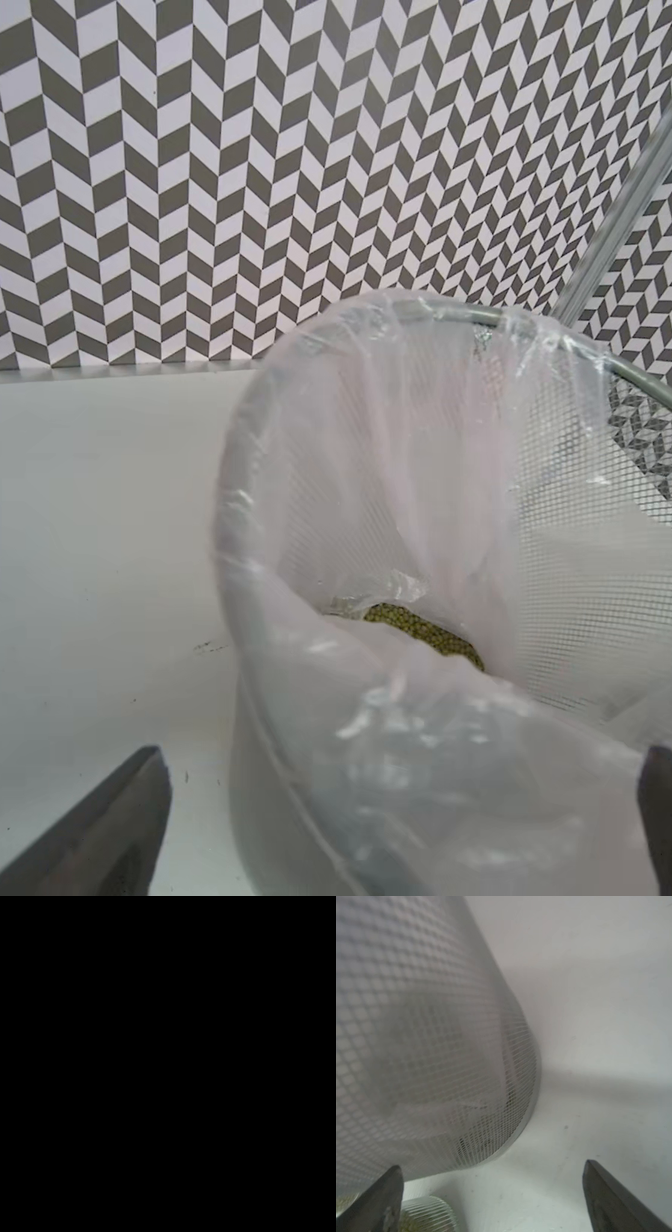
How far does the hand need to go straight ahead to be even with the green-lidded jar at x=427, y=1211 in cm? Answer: Approximately 5.0 cm.
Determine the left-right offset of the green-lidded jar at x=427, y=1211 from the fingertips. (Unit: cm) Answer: Left: 5.4 cm.
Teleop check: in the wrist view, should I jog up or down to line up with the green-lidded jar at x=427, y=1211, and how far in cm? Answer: Down: 12.1 cm.
